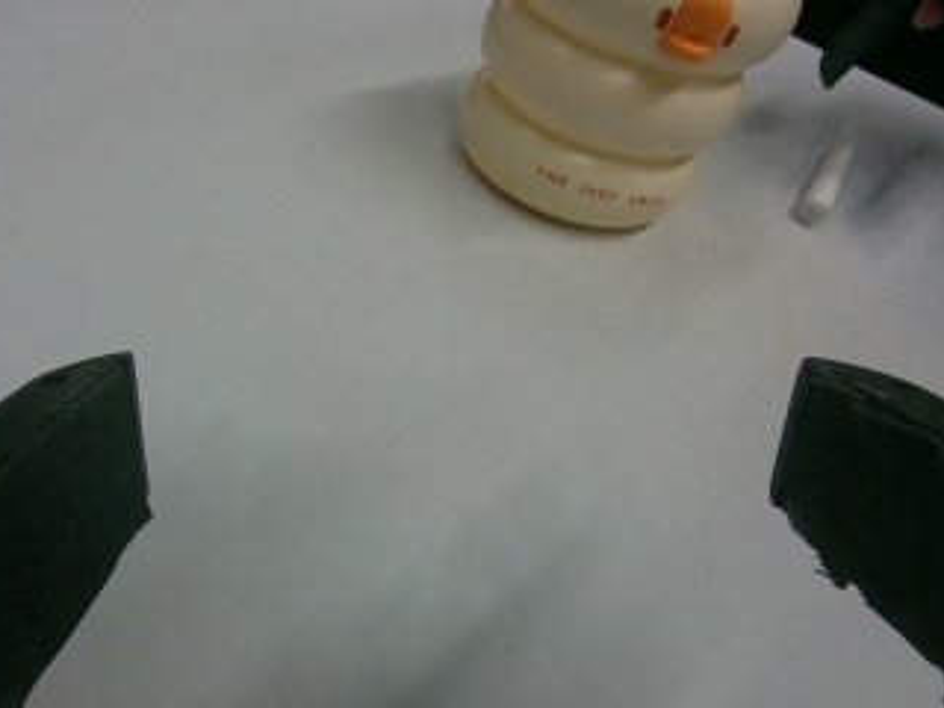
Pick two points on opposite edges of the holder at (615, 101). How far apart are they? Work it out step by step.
Actual span ≈ 10.1 cm
Edge pixels: (461, 115), (736, 115)
Apparent span = 736 - 461 = 275 px
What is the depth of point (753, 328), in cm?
24.1
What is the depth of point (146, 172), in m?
0.223
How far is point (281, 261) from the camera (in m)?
0.208
